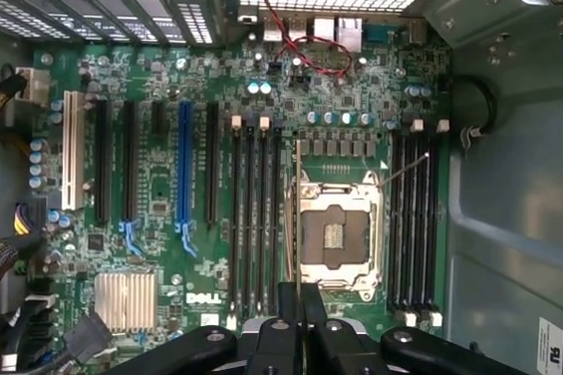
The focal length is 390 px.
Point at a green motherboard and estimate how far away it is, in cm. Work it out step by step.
Location: (173, 241)
Endpoints: (48, 210), (445, 189)
Size in pixels = sqrt((445 - 48)^2 + (210 - 189)^2) = 398 px
Actual size ≈ 30.7 cm
Distance from the camera = focal length * actual size / size in pixels = 390 * 30.7 / 398 = 30.1 cm
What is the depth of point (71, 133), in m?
0.281
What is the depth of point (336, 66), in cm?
30.6
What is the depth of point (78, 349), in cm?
23.5
